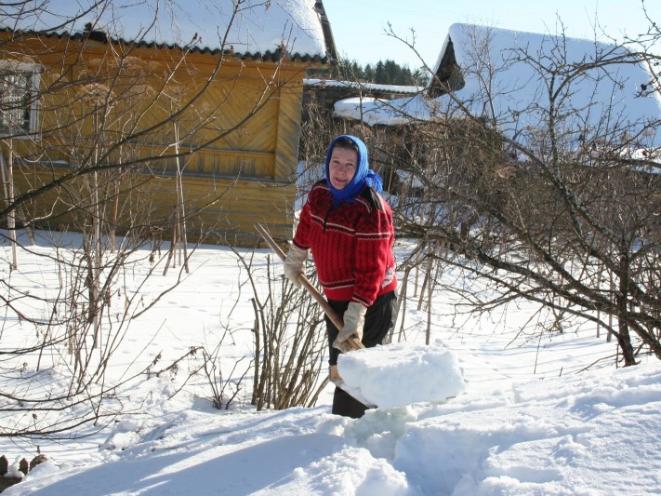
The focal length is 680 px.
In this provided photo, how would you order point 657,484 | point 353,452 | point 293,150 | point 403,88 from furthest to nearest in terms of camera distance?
point 403,88, point 293,150, point 353,452, point 657,484

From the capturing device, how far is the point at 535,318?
10074 mm

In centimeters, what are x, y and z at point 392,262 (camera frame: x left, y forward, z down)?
(-32, 348, 8)

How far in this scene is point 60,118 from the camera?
8284 mm

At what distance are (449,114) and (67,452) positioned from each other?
3708mm

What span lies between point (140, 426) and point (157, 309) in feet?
11.9

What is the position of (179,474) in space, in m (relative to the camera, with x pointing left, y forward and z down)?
(0.58, 2.64, 0.88)

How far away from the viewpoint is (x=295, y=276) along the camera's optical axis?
367 cm

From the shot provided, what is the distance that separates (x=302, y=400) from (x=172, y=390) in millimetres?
1053

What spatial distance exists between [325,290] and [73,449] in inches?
79.7

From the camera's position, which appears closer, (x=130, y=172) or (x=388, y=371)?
(x=388, y=371)

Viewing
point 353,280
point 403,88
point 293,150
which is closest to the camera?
point 353,280

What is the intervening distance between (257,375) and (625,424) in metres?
3.35

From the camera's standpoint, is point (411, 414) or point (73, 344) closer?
point (411, 414)

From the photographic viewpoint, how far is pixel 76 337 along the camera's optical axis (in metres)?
5.41

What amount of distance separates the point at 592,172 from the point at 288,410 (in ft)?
9.46

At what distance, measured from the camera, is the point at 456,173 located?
5.81 meters

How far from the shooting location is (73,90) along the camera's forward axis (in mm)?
4412

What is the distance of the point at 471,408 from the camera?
8.97 ft

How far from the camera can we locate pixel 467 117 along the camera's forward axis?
5.29m

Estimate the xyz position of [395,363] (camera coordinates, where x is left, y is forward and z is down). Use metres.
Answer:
(-0.26, 2.73, 0.47)

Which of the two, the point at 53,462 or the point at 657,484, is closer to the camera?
the point at 657,484

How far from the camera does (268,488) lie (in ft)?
7.65
